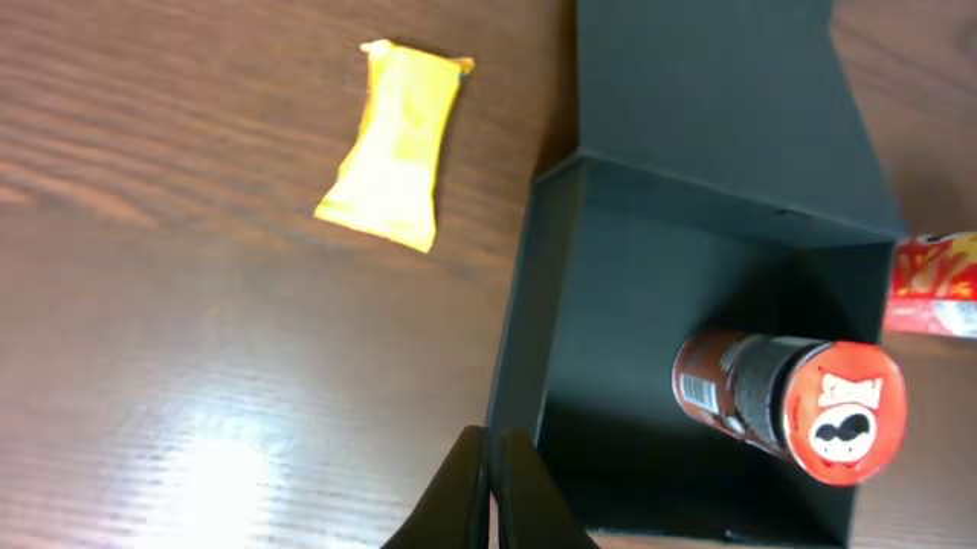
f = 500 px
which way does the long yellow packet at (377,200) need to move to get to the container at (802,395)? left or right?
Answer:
right
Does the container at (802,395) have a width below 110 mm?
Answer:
Yes.
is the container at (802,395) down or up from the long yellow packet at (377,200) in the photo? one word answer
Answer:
down
